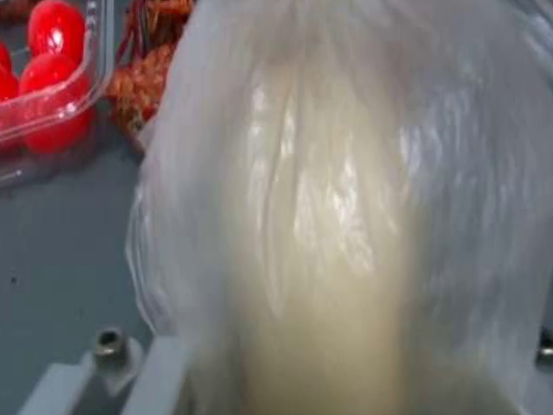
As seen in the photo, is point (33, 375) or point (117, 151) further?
point (117, 151)

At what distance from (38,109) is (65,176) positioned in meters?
0.02

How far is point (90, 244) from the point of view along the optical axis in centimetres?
14.5

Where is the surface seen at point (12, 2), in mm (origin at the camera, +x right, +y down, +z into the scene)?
(-132, -77, 209)

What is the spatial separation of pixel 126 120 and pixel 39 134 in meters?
0.03

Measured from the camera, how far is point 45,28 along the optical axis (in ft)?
0.61

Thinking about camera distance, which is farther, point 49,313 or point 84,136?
point 84,136

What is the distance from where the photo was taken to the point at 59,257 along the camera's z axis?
144 mm

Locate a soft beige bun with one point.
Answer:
[333,252]

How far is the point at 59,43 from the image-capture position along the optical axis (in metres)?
0.19

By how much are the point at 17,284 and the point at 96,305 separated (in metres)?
0.03

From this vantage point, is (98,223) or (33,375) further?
(98,223)

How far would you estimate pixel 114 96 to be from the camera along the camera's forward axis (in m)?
0.15

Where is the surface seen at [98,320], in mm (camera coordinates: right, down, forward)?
(-54, 26, 127)

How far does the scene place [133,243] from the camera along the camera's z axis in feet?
0.47

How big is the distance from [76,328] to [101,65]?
79mm

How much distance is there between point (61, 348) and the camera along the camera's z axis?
123 mm

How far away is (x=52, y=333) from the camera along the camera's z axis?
0.415 feet
